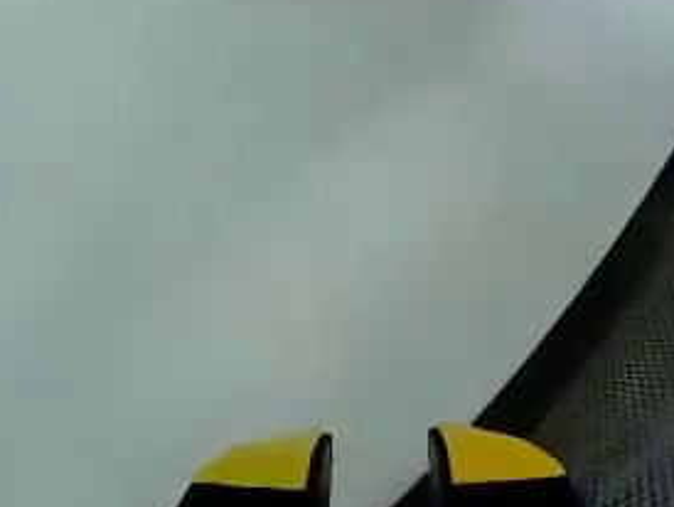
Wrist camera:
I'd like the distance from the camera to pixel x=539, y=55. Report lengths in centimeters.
21.8 centimeters
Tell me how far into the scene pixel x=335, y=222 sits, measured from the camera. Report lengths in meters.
0.192 meters
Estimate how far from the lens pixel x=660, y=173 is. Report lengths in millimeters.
183 millimeters
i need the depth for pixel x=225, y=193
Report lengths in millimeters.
205 millimeters
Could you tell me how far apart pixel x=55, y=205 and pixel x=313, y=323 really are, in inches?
5.4 inches
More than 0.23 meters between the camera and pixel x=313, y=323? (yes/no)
no
